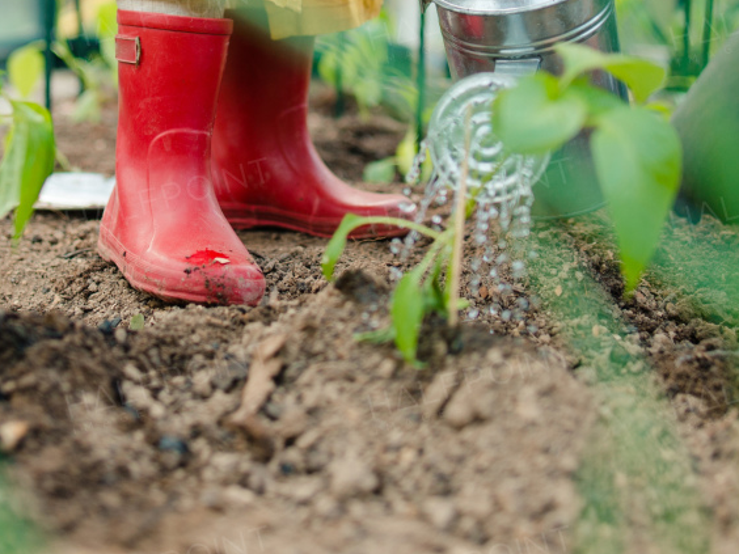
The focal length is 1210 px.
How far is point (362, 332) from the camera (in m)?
0.661
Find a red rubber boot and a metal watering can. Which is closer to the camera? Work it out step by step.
Red rubber boot: at (172, 165), depth ≈ 90.1 cm
Metal watering can: at (528, 17), depth ≈ 78.4 cm
Depths: 78.4 < 90.1
Closer: metal watering can
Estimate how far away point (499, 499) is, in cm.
54.8
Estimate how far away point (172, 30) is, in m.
0.889
